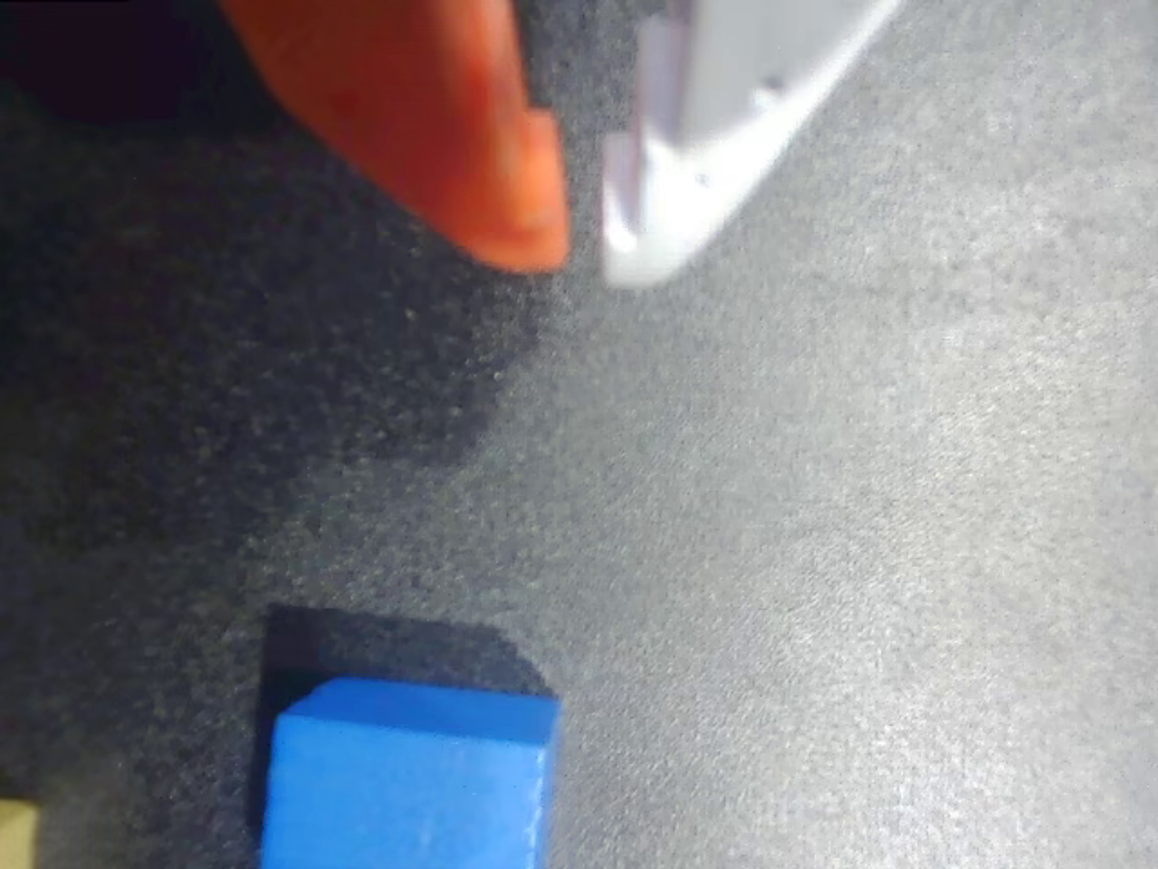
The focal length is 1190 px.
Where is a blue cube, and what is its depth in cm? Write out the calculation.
Position in the image: (391, 773)
Edge pixels: (270, 773), (550, 773)
Size in pixels = 550 − 270 = 280 px
Real size ≈ 3.1 cm
Distance from the camera = focal length × real size ÷ size in pixels = 1190 × 3.1 ÷ 280 = 13.2 cm
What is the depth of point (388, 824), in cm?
12.6
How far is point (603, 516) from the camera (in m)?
0.16
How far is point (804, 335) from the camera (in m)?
0.16
